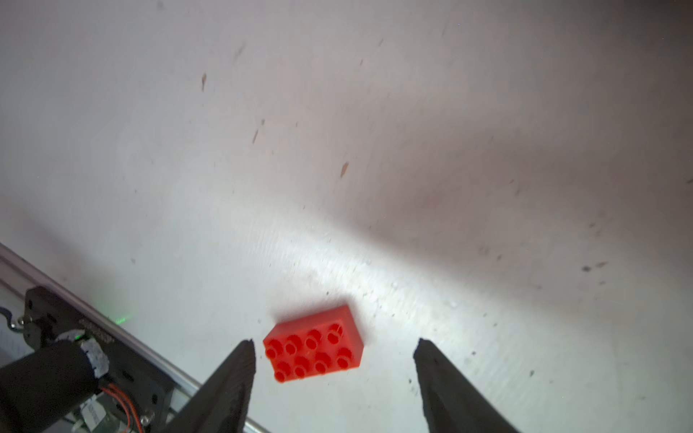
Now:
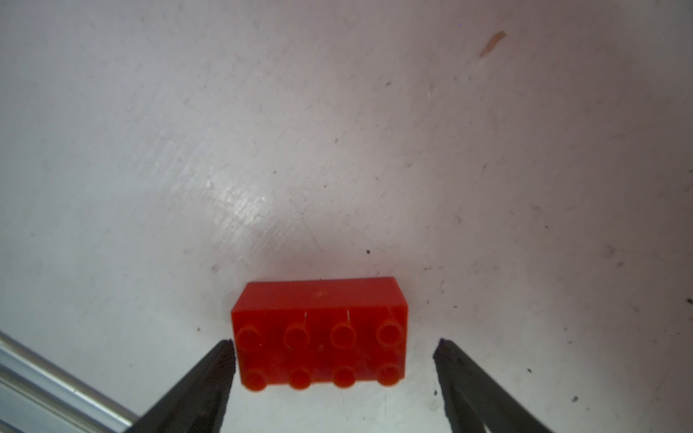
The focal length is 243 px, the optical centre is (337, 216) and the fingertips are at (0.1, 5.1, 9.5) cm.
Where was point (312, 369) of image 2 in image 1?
[303, 365]
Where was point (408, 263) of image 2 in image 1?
[352, 293]
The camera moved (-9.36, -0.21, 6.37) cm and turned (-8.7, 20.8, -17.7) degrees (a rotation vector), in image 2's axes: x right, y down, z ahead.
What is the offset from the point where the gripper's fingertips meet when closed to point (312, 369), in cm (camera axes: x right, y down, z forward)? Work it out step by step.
Match in image 1: (303, 365)
Lens distortion: small
With the camera's turn undone = (303, 365) rotated by (8.7, -20.8, 17.7) degrees = (167, 305)
Shift in x = 167 - 312 = -145 px
Pixels from centre = 167 - 337 = -170 px
Depth = (focal length * move right - pixels from centre * move ahead) / shift = (243 * (-9.36) - (-170) * 6.37) / (-145) = (-2274.48 - (-1082.9)) / (-145) = -1191.58 / (-145) = 8.2 cm
Right of the camera: about -0.8 cm
Down from the camera: about 4.8 cm
Offset = (right, down, depth) - fingertips = (-0.8, 4.8, 8.2) - (0.1, 5.1, 9.5) = (-0.9, -0.3, -1.3) cm
Is that point where the fingertips would close? yes
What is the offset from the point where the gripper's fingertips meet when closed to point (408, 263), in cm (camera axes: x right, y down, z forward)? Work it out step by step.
Match in image 1: (352, 293)
Lens distortion: small
With the camera's turn undone = (352, 293) rotated by (8.7, -20.8, 17.7) degrees = (244, 245)
Shift in x = 244 - 408 = -164 px
Pixels from centre = 244 - 337 = -93 px
Depth = (focal length * move right - pixels from centre * move ahead) / shift = (243 * (-9.36) - (-93) * 6.37) / (-164) = (-2274.48 - (-592.41)) / (-164) = -1682.07 / (-164) = 10.3 cm
Right of the camera: about 3.0 cm
Down from the camera: about 1.8 cm
Offset = (right, down, depth) - fingertips = (3.0, 1.8, 10.3) - (0.1, 5.1, 9.5) = (2.9, -3.3, 0.8) cm
Is that point where the fingertips would close? no
